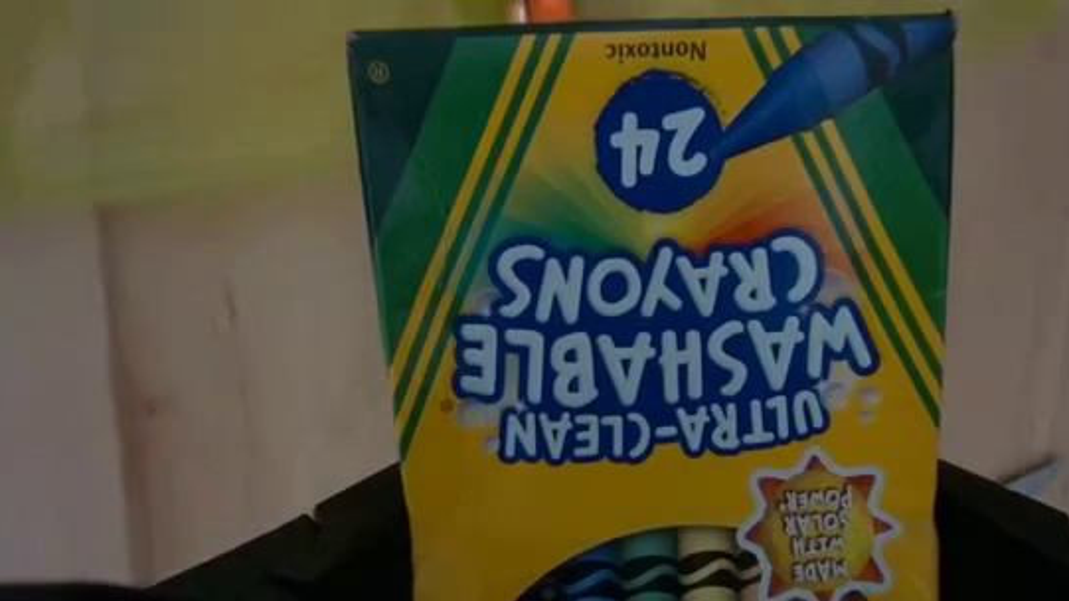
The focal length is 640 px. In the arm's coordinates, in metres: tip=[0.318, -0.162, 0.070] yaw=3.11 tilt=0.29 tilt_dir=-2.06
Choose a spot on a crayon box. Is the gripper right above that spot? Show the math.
Crayon box: pixel (655, 376)
Spot straight below the gripper: (678, 472)
Error right in the image ≈ -0.008 m
Error up in the image ≈ 0.019 m
Image right, in the arm's axes = (cos(yaw), sin(yaw)) = (cos(3.11), sin(3.11)) = (-1.000, 0.032)
Image up, in the arm's axes = (-sin(yaw), cos(yaw)) = (-0.032, -1.000)
Move = error right × image right + error up × image up = -0.008 × (-1.000, 0.032) + 0.019 × (-0.032, -1.000) = (0.007, -0.019) m
New position = tip + move = (0.318, -0.162) + (0.007, -0.019) = (0.325, -0.181) m
Distance to move = √(0.007² + (-0.019)²) = 0.02025 m
Lined up (within 0.02 m)? 0.02025 ≥ 0.02, so no
